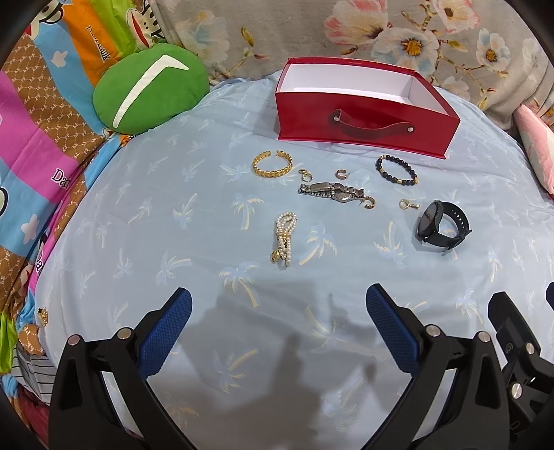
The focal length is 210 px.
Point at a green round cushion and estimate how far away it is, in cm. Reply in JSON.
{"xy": [149, 90], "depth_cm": 42.0}
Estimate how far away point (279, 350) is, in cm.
16.8
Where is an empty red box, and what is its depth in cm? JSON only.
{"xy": [364, 121], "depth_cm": 29.2}
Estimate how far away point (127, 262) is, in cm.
23.4
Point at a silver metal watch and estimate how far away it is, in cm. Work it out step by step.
Pixel: (332, 192)
Opposite edges: (301, 184), (364, 197)
Size in pixels = √((364 - 301)² + (197 - 184)²) = 64 px
Physical size ≈ 8.4 cm
Depth = focal length × physical size / size in pixels = 210 × 8.4 / 64 = 27.6 cm
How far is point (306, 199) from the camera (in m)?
0.27
